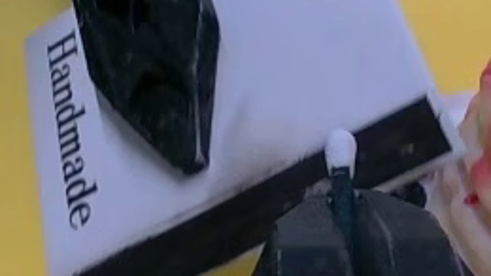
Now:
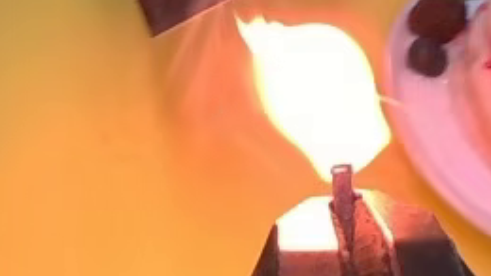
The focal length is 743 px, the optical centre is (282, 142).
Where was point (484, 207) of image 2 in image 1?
out of view
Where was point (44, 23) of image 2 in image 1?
[10, 213]
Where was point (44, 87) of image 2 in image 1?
out of view
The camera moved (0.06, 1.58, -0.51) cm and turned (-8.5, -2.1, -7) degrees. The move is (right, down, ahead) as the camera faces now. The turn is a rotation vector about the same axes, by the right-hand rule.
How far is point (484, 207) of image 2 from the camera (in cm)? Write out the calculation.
Same point in image 1: out of view, so can't triangulate
Depth by eye: about 23.1 cm
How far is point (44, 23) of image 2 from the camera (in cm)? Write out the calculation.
Same point in image 1: (10, 213)
Lens distortion: small
With the camera's turn undone = (10, 213) rotated by (8.5, 2.1, 7) degrees = (41, 71)
Shift in y = 71 - 23 = 48 px
Pixels from centre = 71 - 142 = -71 px
Depth = (focal length * move down - pixels from centre * move ahead) / shift = (743 * 1.58 - (-71) * (-0.51)) / 48 = (1173.94 - 36.21) / 48 = 1137.73 / 48 = 23.7 cm
